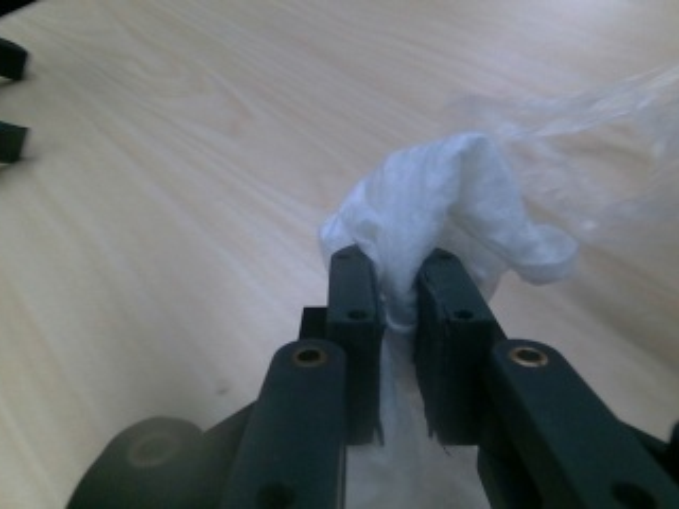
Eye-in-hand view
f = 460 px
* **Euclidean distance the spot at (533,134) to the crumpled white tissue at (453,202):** 162 mm.
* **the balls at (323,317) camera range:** No balls visible.
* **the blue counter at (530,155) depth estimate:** Blue counter not found.
